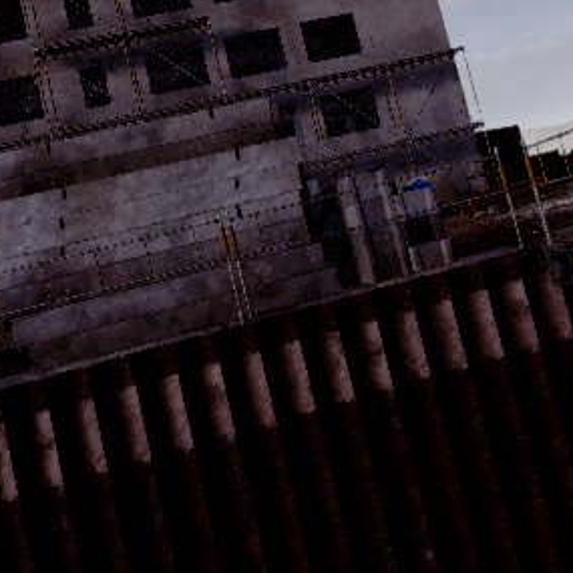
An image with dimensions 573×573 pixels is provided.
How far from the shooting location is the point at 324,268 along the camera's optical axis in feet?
29.1

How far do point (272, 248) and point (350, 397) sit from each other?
211 centimetres

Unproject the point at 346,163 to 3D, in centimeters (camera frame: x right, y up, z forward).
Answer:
(312, 636, 3185)

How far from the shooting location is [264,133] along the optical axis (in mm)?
9339

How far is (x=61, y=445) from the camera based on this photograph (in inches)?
322

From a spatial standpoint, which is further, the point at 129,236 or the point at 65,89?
the point at 65,89

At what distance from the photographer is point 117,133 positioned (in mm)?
9220

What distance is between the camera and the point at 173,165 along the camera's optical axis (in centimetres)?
870

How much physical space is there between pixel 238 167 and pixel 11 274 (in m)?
3.19

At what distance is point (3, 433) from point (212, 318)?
8.77 ft

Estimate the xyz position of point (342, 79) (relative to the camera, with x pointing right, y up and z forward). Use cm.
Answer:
(290, 1065, 3133)

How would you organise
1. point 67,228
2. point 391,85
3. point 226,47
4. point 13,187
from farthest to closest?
point 226,47 → point 391,85 → point 13,187 → point 67,228

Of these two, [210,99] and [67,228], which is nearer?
[67,228]

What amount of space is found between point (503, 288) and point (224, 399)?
383 centimetres

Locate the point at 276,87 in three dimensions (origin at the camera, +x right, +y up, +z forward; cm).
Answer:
(-44, 977, 3015)

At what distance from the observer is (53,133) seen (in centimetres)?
2939

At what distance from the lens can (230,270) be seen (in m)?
8.42

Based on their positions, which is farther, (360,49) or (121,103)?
(360,49)

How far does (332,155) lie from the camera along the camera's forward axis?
3006cm

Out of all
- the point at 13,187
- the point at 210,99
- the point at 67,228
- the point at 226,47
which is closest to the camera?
the point at 67,228

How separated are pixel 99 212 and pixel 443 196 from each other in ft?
85.5

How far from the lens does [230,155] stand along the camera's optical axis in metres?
8.73

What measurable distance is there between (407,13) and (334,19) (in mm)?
4097
